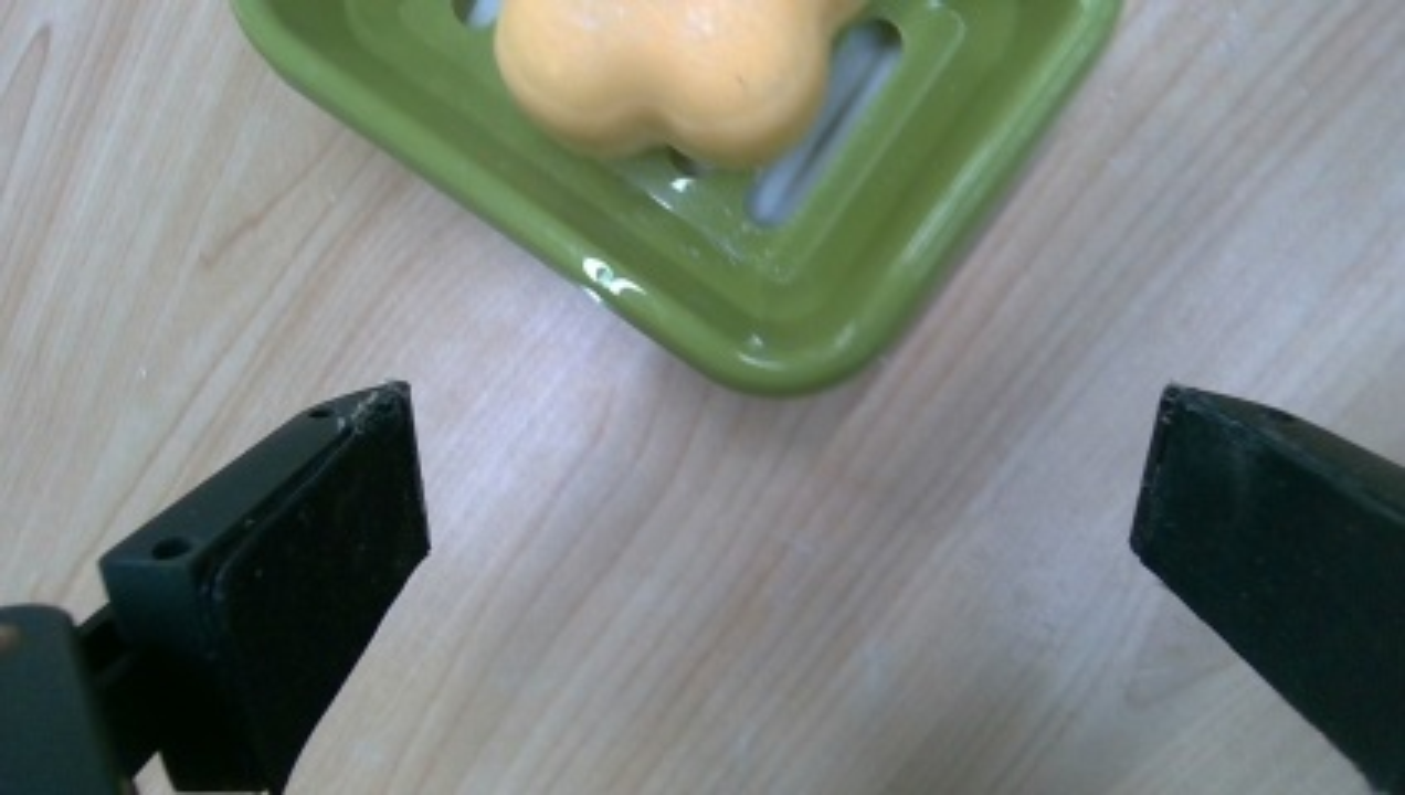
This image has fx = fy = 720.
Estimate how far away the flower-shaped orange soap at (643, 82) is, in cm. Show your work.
Real size ≈ 4.8 cm
Endpoints: (505, 82), (826, 82)
Apparent size = 826 - 505 = 321 px
Distance = focal length × real size / apparent size = 720 × 4.8 / 321 = 10.8 cm
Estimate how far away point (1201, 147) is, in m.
0.13
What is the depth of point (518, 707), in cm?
17.2
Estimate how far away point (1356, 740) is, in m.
0.07
